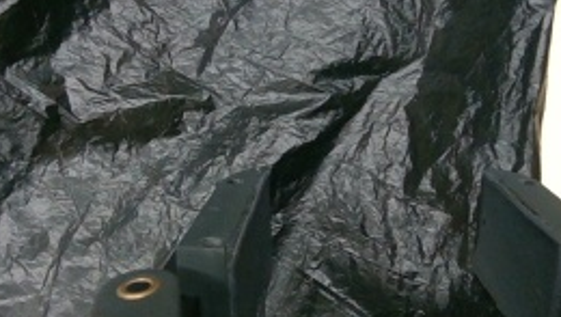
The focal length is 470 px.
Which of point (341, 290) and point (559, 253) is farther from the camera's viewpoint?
point (341, 290)

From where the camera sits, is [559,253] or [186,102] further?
[186,102]

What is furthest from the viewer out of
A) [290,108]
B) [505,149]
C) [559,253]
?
[290,108]

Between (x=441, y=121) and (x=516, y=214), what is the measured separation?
0.051 metres

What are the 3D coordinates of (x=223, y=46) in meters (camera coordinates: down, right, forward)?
(-0.032, -0.016, 0.136)

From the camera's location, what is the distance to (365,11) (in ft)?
0.440

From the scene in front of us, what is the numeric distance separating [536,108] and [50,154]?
0.127 meters

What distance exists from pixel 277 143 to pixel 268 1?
4.2cm

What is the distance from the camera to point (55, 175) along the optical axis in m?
0.127

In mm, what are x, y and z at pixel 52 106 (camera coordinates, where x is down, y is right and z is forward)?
(-13, -57, 126)

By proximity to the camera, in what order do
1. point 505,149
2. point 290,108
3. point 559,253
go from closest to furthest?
point 559,253 → point 505,149 → point 290,108

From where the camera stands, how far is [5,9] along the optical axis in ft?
0.408

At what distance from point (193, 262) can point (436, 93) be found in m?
0.085

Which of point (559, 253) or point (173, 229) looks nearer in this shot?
point (559, 253)

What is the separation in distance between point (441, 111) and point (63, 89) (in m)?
0.099

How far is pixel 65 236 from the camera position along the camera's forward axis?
0.126m

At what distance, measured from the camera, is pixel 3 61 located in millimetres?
123

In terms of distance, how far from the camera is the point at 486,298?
10.4cm

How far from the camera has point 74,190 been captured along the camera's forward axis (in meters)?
0.128

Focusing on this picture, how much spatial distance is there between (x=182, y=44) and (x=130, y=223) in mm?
51

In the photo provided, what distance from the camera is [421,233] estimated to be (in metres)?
0.120

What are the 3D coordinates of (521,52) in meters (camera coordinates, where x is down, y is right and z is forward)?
(-0.029, 0.066, 0.122)

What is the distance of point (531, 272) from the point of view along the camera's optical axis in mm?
72
